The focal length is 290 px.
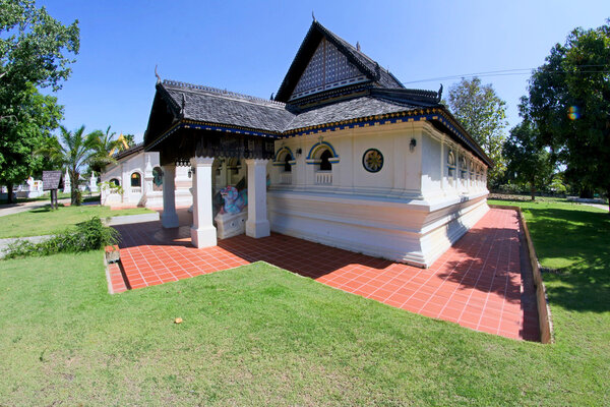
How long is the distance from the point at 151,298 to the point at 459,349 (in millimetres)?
4889

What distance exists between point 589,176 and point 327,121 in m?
11.5

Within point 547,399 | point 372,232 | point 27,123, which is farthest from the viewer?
point 27,123

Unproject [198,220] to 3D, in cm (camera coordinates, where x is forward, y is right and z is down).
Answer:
(931, -342, 54)

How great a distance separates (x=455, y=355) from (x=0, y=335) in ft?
19.4

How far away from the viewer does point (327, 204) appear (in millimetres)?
9438

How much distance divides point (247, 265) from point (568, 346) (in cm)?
590

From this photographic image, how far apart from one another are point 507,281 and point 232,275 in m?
6.36

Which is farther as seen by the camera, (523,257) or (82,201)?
(82,201)

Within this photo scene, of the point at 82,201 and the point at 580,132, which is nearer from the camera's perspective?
the point at 580,132

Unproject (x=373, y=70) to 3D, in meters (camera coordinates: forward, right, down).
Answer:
(9.98, 2.37, -4.57)

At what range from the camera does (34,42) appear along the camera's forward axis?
18.8 m

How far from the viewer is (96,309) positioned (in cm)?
463

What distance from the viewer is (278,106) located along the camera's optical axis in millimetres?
12273

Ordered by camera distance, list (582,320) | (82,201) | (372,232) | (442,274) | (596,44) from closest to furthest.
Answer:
(582,320)
(442,274)
(372,232)
(596,44)
(82,201)

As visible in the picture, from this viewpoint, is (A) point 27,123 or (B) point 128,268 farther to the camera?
(A) point 27,123

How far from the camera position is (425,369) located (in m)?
3.21

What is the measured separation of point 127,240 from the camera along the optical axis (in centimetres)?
1067

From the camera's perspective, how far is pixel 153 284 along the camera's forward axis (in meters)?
6.31

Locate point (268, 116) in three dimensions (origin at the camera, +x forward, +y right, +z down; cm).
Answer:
(1091, -136, -327)

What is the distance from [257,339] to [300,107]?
34.7 feet

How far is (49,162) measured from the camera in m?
24.7

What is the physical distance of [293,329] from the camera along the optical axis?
13.3 feet
